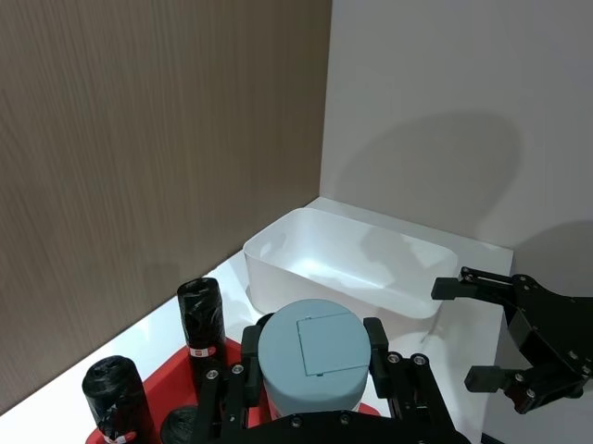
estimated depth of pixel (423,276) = 61.7 cm
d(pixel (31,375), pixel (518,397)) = 53.1 cm
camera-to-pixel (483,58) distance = 69.3 cm
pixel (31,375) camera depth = 45.3 cm
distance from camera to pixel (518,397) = 21.5 cm
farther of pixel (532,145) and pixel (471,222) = pixel (471,222)
